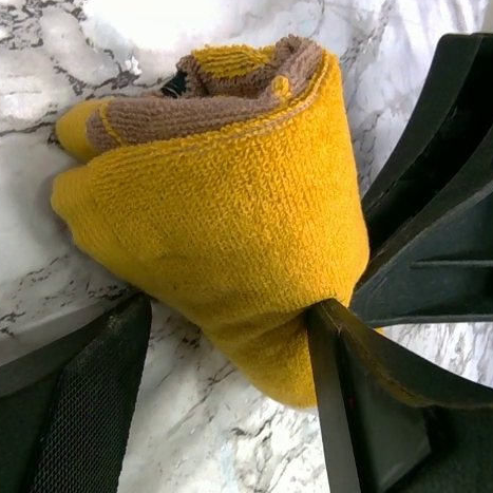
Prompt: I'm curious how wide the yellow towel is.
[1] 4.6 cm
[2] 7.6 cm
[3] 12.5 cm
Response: 2

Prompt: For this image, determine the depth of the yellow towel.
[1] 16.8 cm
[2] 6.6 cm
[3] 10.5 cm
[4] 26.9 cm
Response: 3

